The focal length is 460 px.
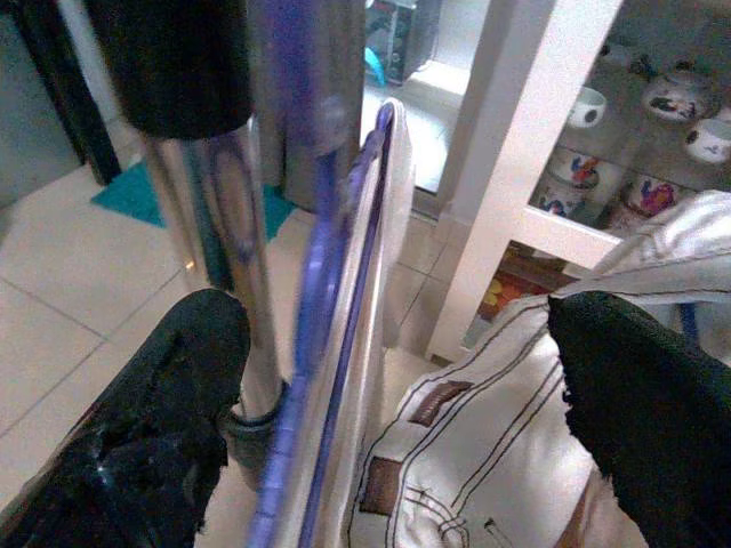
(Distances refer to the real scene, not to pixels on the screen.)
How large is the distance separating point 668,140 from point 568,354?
664mm

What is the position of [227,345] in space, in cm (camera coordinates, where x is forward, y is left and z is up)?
(8.9, 2.7, -1.5)

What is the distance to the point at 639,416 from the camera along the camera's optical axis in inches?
2.95

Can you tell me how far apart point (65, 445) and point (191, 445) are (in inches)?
0.64

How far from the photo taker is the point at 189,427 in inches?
2.78

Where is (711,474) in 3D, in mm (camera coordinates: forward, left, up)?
(61, -45, -27)

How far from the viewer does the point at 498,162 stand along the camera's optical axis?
604 mm

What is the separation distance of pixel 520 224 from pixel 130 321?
82.0 centimetres

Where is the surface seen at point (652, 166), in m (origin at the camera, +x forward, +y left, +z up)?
(0.664, -0.410, 0.149)

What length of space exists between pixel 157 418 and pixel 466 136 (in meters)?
1.004

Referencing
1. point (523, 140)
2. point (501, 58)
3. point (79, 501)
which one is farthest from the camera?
point (501, 58)

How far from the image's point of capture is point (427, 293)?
1.099m

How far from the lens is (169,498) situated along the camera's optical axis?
6.4 cm

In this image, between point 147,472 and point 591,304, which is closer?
point 147,472

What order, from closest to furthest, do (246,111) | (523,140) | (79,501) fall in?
1. (79,501)
2. (246,111)
3. (523,140)

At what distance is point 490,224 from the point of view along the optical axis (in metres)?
0.676

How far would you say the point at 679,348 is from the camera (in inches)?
2.82

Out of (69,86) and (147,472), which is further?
(69,86)

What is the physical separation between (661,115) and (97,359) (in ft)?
3.516

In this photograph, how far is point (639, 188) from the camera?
0.716 m

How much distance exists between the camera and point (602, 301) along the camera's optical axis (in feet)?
0.295

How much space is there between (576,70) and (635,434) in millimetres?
511

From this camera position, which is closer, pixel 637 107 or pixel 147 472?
pixel 147 472
